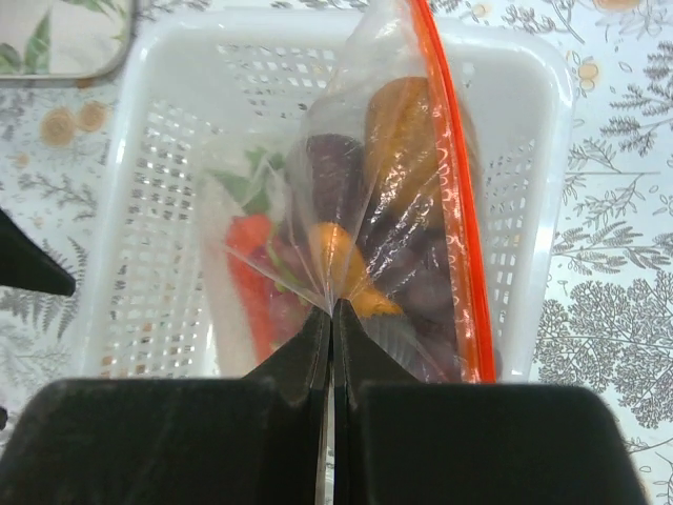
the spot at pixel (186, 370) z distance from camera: 343 mm
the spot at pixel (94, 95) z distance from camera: 393 mm
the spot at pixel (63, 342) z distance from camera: 392 mm
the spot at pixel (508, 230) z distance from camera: 231 mm
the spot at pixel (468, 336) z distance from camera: 142 mm
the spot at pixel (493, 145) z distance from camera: 266 mm
